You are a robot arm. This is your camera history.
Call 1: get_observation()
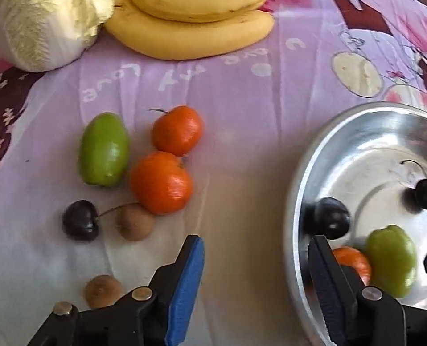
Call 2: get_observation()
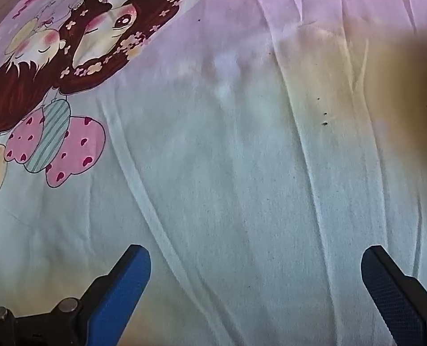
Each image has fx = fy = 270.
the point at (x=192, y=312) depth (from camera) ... 146 mm
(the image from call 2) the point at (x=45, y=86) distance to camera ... 250 mm
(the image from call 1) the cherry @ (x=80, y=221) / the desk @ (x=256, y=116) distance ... 149 mm
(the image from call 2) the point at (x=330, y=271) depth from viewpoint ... 137 mm
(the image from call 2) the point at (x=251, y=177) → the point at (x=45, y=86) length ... 247 mm
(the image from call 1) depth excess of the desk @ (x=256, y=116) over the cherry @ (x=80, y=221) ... 47 mm
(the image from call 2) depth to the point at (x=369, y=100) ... 167 mm
